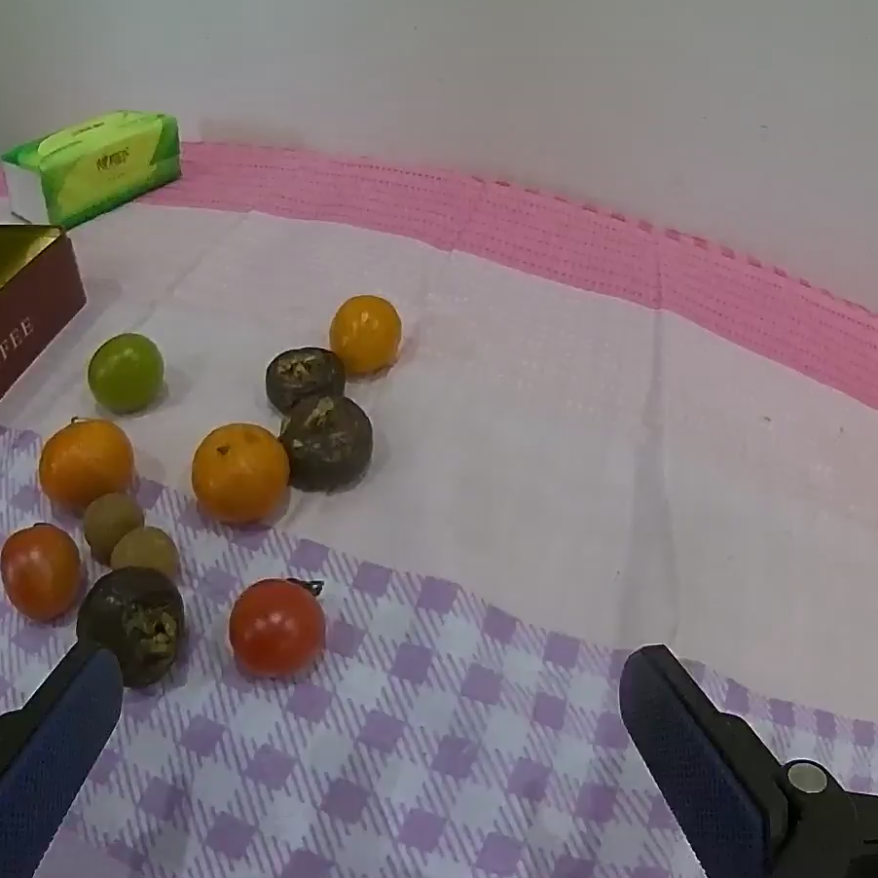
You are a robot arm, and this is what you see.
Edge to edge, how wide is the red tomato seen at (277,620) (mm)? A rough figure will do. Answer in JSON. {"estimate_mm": 31}
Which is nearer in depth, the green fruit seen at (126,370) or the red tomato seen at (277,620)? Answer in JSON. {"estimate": "red tomato"}
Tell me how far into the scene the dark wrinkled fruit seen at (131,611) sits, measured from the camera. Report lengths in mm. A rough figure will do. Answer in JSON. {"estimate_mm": 171}
